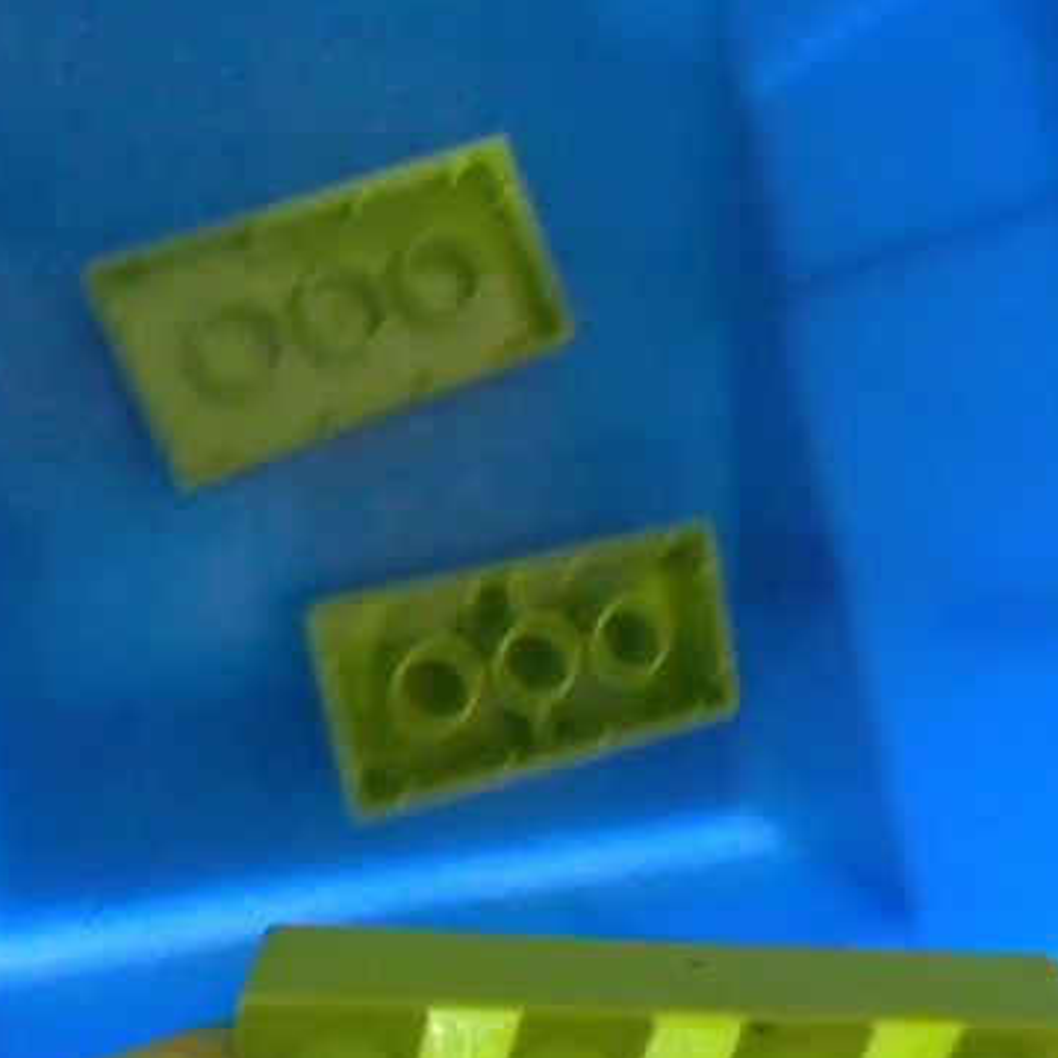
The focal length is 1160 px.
Estimate the distance that separates the lime-green lego at (266, 328) and the lime-green brick at (475, 679). Round it.
Answer:
6 cm
i need the depth for the lime-green lego at (266, 328)
Round it.
Answer:
17 cm
Let's figure out how wide the lime-green lego at (266, 328) is. Round it.
Answer:
3 cm
Not the length, the width: how wide is the lime-green brick at (475, 679)? Round it.
Answer:
3 cm
How far does the lime-green brick at (475, 679) lie from the point of view of this shot? Round it.
Answer:
17 cm
What's the biggest dimension of the lime-green lego at (266, 328)? Round it.
Answer:
6 cm
